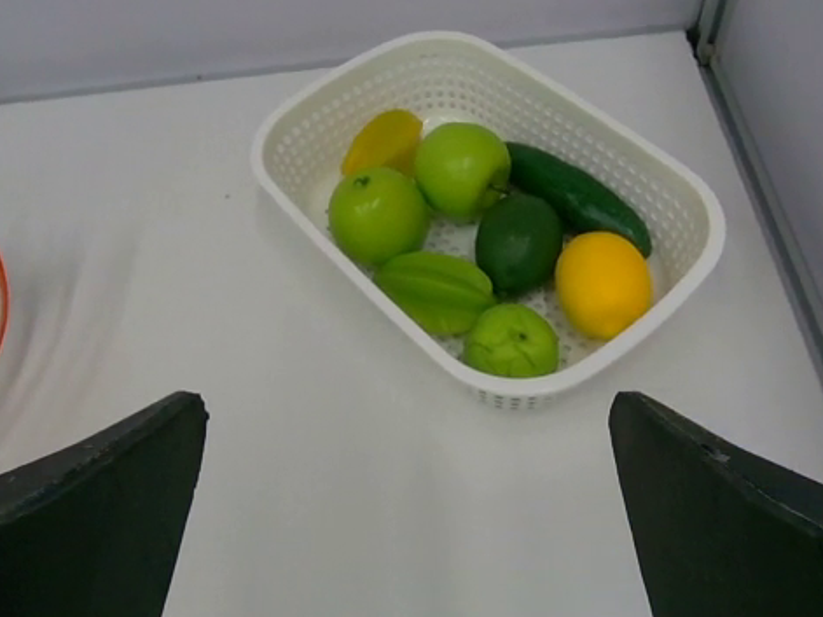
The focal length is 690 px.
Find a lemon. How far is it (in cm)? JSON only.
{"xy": [603, 282], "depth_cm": 48.0}
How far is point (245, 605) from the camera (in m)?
0.45
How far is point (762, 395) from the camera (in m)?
0.49
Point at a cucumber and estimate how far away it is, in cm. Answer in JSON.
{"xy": [587, 207], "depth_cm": 54.0}
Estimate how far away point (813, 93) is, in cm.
55.0
